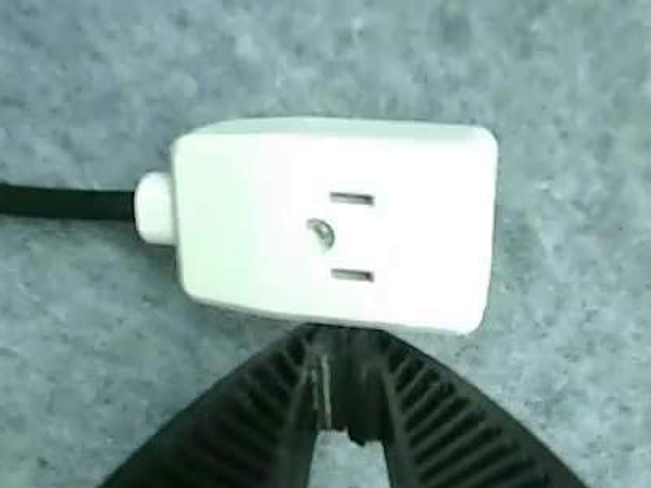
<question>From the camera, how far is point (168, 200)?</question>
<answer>It's about 118 millimeters away.</answer>
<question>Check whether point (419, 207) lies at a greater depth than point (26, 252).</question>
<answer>Nope</answer>
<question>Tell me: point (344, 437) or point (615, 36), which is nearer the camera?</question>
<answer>That would be point (615, 36).</answer>
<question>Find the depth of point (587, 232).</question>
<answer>The camera is 126 millimeters from point (587, 232).</answer>
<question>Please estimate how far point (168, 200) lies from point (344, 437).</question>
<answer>Close to 71 millimeters.</answer>
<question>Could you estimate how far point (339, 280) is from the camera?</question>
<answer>It's about 105 millimeters away.</answer>
